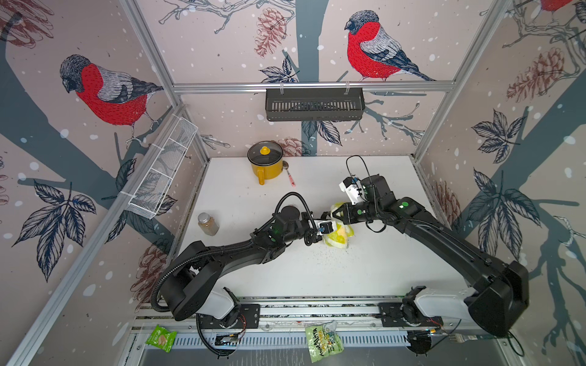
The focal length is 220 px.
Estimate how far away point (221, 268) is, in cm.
45.2
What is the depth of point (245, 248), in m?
0.55
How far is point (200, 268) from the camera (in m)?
0.49
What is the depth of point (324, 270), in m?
0.85
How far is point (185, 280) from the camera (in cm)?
45.3
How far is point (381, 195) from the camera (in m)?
0.59
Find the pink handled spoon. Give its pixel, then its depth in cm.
(285, 165), 118.7 cm
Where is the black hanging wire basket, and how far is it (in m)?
(315, 105), 1.062 m
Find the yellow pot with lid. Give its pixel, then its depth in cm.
(265, 157), 110.4 cm
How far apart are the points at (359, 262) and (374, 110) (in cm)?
69.2
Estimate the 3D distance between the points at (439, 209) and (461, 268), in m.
0.72
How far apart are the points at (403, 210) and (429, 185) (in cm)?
74.9
